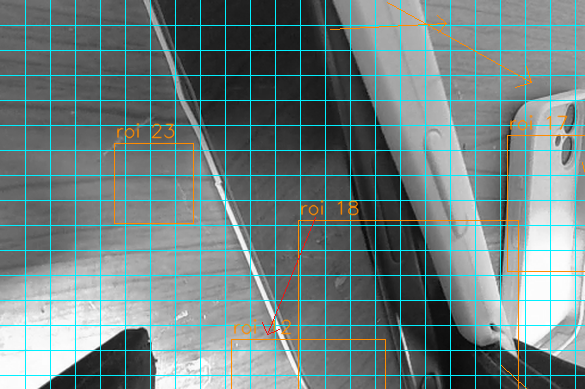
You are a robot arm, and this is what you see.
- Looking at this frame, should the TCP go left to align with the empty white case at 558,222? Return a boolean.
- false
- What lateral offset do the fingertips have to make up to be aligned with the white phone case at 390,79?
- 11 mm right
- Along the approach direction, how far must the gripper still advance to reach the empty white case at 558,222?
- ~156 mm
